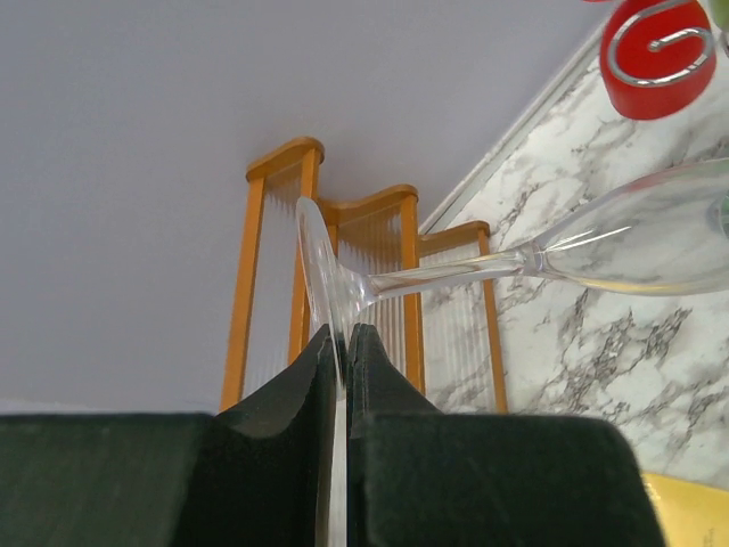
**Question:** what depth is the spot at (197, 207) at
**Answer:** That's 532mm.

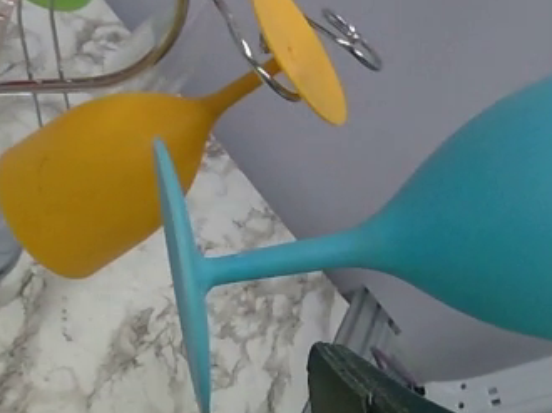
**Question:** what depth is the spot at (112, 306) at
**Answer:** That's 592mm.

